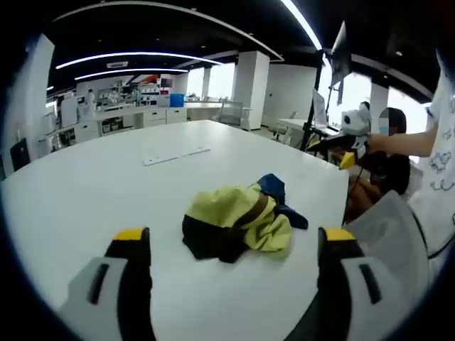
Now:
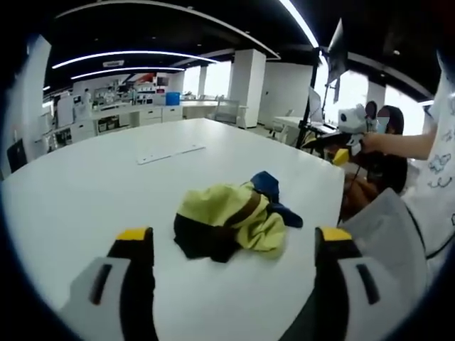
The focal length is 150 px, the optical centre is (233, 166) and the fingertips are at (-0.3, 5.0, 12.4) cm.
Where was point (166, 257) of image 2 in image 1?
[173, 258]
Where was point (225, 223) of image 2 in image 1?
[234, 224]
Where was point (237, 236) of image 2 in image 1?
[245, 237]
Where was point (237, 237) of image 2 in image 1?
[245, 238]
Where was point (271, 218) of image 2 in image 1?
[278, 219]
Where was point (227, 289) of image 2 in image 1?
[235, 289]
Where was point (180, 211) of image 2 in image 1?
[189, 212]
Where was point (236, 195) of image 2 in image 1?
[244, 196]
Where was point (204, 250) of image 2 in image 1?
[212, 251]
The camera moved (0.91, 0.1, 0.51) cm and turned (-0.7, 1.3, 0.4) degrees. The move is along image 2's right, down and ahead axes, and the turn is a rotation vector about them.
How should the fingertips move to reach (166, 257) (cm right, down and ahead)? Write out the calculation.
Match in image 1: (173, 258)
Lens distortion: too large to triangulate
Depth by eye ≈ 19.9 cm
Right of the camera ≈ -11.3 cm
Down from the camera ≈ 15.4 cm
From the fingertips = (right, down, depth) − fingertips = (-11.3, 15.4, 19.9) − (-0.3, 5.0, 12.4) = (-11.0, 10.4, 7.5) cm
Between the fingers? no
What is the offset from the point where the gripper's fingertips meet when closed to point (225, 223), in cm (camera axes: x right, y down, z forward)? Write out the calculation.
Match in image 1: (234, 224)
Lens distortion: small
Without the rotation = (234, 224) rotated by (0.7, -1.3, -0.4) degrees = (231, 222)
Parallax in x = 231 − 225 = 6 px, too small to triangulate
Depth by eye ≈ 23.9 cm
Right of the camera ≈ -1.2 cm
Down from the camera ≈ 9.6 cm
From the fingertips = (right, down, depth) − fingertips = (-1.2, 9.6, 23.9) − (-0.3, 5.0, 12.4) = (-0.9, 4.6, 11.5) cm
Between the fingers? no
